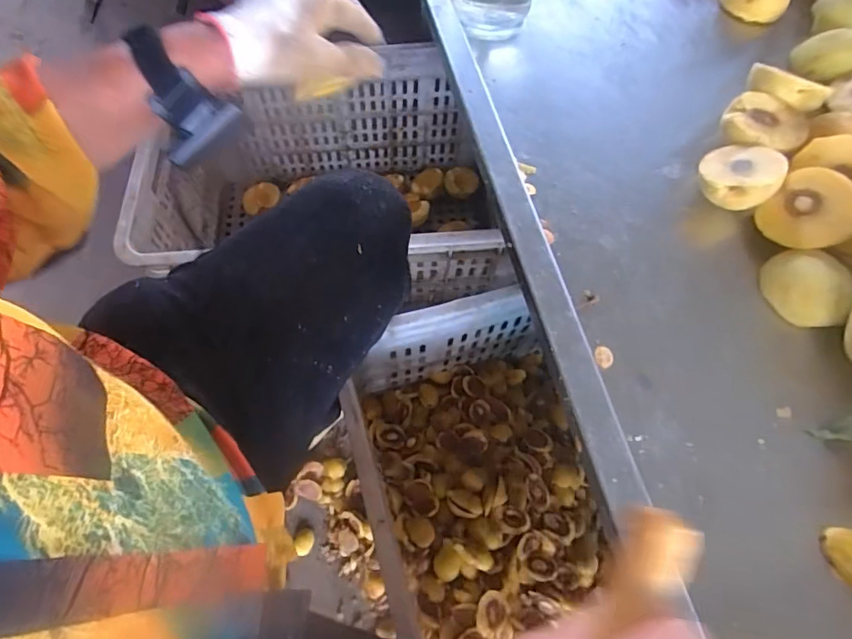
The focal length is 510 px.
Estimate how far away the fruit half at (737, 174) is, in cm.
44.6
